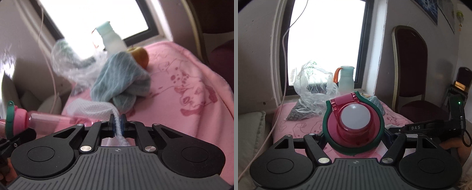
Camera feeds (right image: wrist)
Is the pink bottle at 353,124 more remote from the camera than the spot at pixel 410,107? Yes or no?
no
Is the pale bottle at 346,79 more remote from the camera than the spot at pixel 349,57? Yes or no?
no
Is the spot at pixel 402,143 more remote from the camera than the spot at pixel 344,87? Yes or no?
no
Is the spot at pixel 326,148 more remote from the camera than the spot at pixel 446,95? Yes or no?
no
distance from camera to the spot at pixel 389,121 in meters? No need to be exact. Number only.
0.40
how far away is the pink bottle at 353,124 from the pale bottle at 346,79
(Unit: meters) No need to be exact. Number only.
0.34
